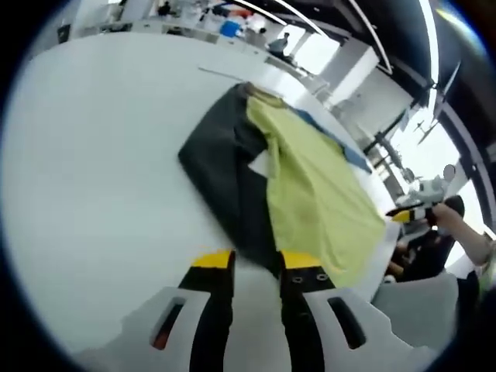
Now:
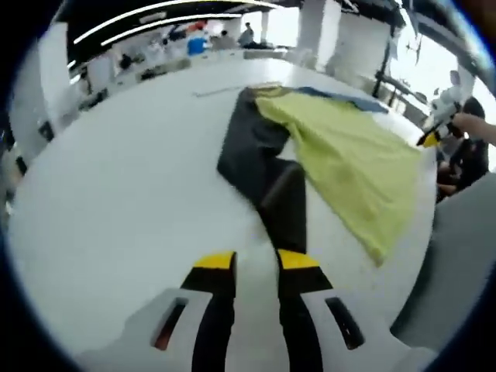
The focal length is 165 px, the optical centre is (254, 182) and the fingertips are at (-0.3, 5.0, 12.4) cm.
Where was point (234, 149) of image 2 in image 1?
[207, 135]
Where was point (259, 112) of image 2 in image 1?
[245, 111]
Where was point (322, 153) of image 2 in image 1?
[294, 181]
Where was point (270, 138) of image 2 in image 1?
[247, 141]
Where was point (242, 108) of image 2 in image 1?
[231, 99]
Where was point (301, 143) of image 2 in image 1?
[277, 162]
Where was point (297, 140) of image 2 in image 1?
[274, 157]
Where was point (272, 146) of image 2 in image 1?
[248, 151]
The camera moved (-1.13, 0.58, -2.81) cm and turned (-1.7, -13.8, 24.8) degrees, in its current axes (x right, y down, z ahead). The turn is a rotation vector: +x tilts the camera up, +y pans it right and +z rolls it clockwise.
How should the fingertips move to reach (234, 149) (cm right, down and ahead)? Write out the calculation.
Same point in image 1: (207, 135)
Lens distortion: small
Without the rotation = (207, 135) rotated by (1.7, 13.8, -24.8) degrees = (231, 147)
Shift in x = 231 - 234 = -3 px, too small to triangulate
Depth by eye ≈ 21.2 cm
Right of the camera ≈ -2.6 cm
Down from the camera ≈ -4.4 cm
From the fingertips = (right, down, depth) - fingertips = (-2.6, -4.4, 21.2) - (-0.3, 5.0, 12.4) = (-2.3, -9.4, 8.8) cm
Between the fingers? no
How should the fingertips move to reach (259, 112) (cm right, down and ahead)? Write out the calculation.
Same point in image 1: (245, 111)
Lens distortion: small
Without the rotation = (245, 111) rotated by (1.7, 13.8, -24.8) degrees = (253, 108)
Shift in x = 253 - 259 = -6 px, too small to triangulate
Depth by eye ≈ 29.0 cm
Right of the camera ≈ 0.8 cm
Down from the camera ≈ -13.0 cm
From the fingertips = (right, down, depth) - fingertips = (0.8, -13.0, 29.0) - (-0.3, 5.0, 12.4) = (1.1, -18.0, 16.6) cm
Between the fingers? no
